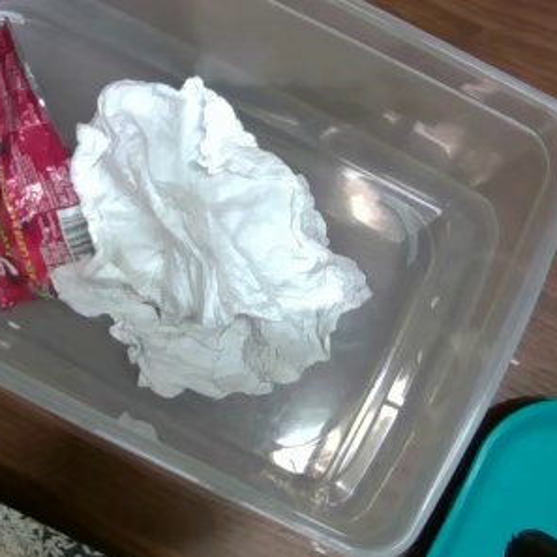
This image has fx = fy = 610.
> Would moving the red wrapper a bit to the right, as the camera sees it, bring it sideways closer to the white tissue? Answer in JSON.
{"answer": "yes"}
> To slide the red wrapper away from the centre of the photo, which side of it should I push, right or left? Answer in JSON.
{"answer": "right"}
